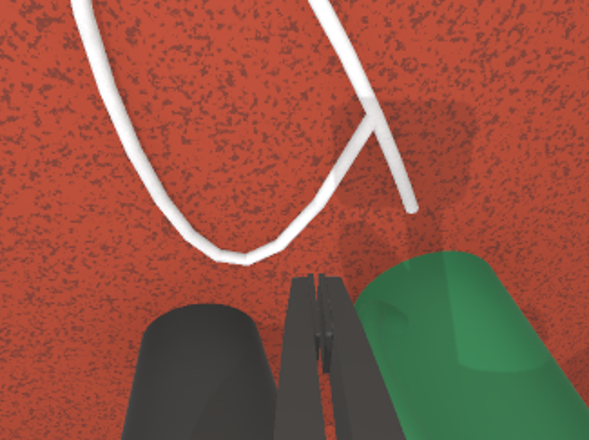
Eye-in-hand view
**Hey, is the mug at (495, 413) within 200 millimetres of your fingertips right now? (yes/no)**
Yes

**L/R offset to the cup at (194, 435) from the tips in millimeters?**
Left: 36 millimetres

**How far forward along the tool axis does the cup at (194, 435) sit relative to the gripper's fingertips in millimeters?**
13 millimetres

**How far do I need to slide sideways to line up with the point at (535, 259) in millimeters?**
Right: 127 millimetres

